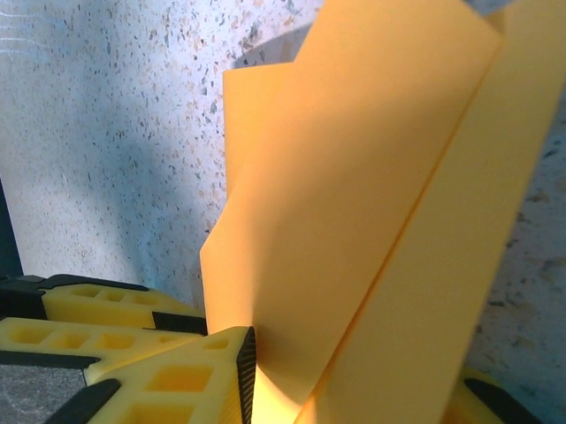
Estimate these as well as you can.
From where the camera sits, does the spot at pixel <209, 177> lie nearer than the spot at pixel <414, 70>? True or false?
false
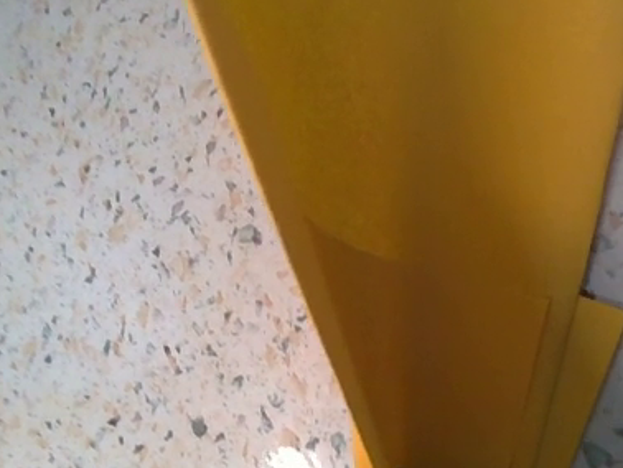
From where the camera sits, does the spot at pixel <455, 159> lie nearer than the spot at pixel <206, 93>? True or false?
true
